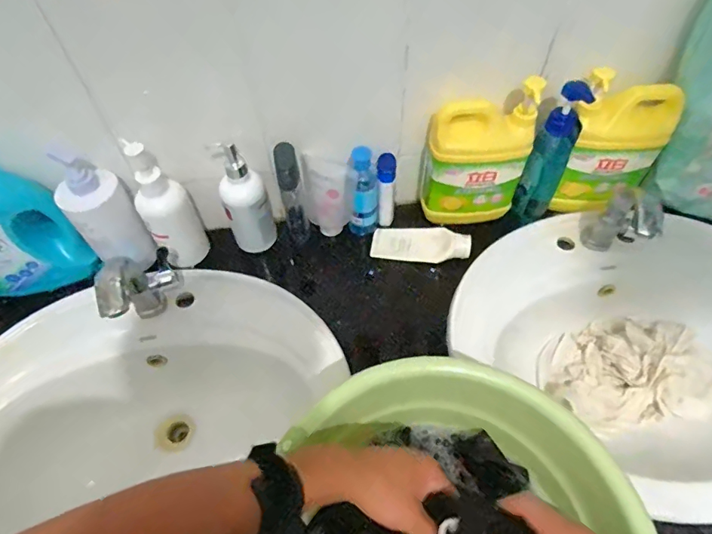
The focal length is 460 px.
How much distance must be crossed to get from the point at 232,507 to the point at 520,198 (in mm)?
624

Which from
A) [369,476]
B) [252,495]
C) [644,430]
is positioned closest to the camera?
[252,495]

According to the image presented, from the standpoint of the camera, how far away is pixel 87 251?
715 millimetres

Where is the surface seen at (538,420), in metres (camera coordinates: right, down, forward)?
(0.186, 0.157, 0.468)

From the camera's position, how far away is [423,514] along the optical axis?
412mm

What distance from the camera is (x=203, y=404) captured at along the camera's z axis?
752 mm

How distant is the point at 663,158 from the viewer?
71.5 centimetres

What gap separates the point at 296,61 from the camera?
2.055 feet

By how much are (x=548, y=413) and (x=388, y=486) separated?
18.3 cm

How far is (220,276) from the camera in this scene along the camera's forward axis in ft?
2.25

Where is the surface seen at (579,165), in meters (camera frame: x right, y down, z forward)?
(0.336, -0.152, 0.688)

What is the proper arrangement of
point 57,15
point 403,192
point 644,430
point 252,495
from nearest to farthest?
point 252,495, point 57,15, point 644,430, point 403,192

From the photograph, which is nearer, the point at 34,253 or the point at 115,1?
the point at 115,1

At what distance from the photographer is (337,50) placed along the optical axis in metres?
0.61

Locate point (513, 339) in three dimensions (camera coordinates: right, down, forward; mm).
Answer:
(246, 114, 718)

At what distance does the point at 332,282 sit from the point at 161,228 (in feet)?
0.92

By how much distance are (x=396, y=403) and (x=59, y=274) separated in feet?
1.87

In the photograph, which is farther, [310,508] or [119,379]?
[119,379]

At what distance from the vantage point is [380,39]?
581mm

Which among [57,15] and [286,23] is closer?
[57,15]

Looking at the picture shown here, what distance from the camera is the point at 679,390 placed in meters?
0.67

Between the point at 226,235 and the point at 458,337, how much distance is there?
0.41m

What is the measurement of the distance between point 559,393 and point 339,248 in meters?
0.41
